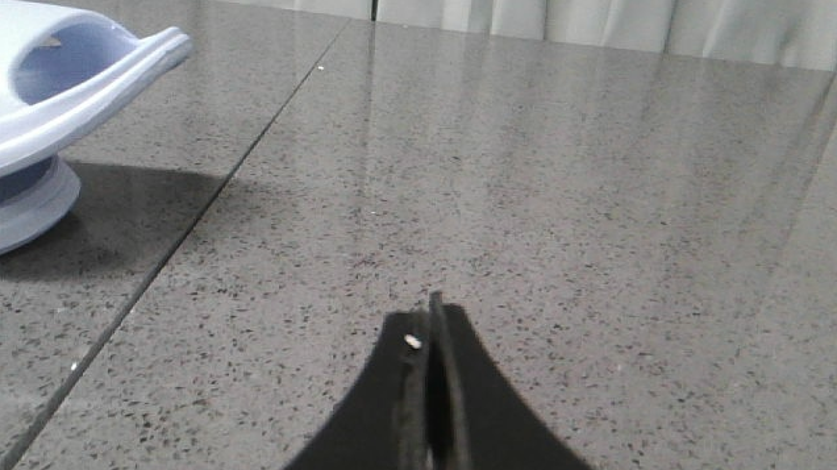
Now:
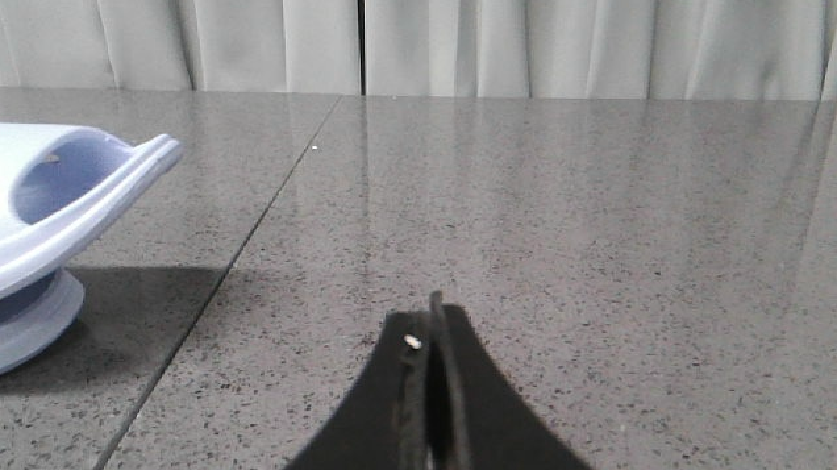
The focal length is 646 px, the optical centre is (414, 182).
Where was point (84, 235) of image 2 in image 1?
[86, 121]
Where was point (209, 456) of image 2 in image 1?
[203, 356]
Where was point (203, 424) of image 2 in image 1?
[198, 325]
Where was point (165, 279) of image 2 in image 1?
[163, 182]
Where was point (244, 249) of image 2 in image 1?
[245, 160]
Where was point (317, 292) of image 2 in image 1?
[319, 210]
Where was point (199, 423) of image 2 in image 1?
[194, 323]
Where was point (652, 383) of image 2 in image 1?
[651, 328]
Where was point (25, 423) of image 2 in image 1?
[15, 308]
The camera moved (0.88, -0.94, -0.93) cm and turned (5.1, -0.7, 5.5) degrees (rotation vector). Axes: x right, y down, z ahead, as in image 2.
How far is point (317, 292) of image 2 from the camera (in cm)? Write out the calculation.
In image 1: (319, 210)
Lens distortion: small
Corrected for the turn = (319, 210) rotated by (-5.1, 0.7, -5.5) degrees = (332, 276)
Disparity in y = 276 − 292 = -16 px
Pixels from centre = 276 − 182 = 94 px
Depth = (focal length × move down − pixels from centre × move ahead) ÷ disparity = (646 × (-0.94) − 94 × (-0.93)) ÷ (-16) = (-607.24 − (-87.42)) ÷ (-16) = -519.82 ÷ (-16) = 32.5 cm
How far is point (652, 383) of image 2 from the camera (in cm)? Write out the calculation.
In image 1: (651, 328)
Lens distortion: small
Corrected for the turn = (651, 328) rotated by (-5.1, 0.7, -5.5) degrees = (682, 366)
Disparity in x = 682 − 652 = 30 px
Pixels from centre = 682 − 414 = 268 px
Depth = (focal length × move right − pixels from centre × move ahead) ÷ disparity = (646 × 0.88 − 268 × (-0.93)) ÷ 30 = (568.48 − (-249.24)) ÷ 30 = 817.72 ÷ 30 = 27.3 cm
